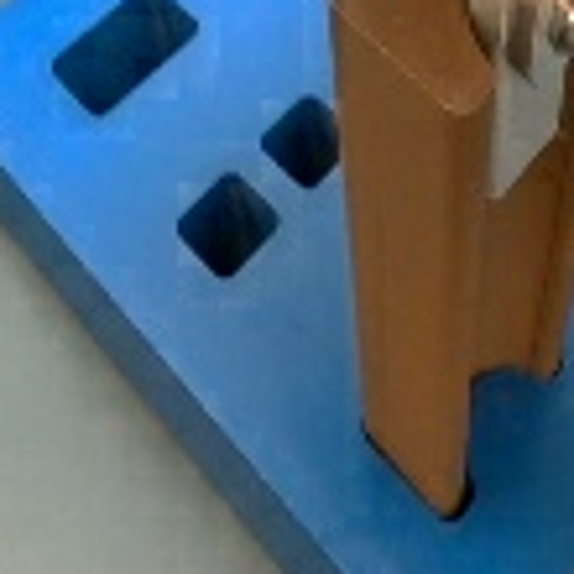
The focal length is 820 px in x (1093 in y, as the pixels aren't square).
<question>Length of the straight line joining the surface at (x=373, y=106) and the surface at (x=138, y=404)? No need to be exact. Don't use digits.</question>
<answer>One hundred sixty-five millimetres</answer>
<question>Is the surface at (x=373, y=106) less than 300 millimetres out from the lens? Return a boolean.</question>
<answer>True</answer>
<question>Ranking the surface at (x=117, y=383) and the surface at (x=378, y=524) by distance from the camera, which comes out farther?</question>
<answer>The surface at (x=117, y=383)</answer>
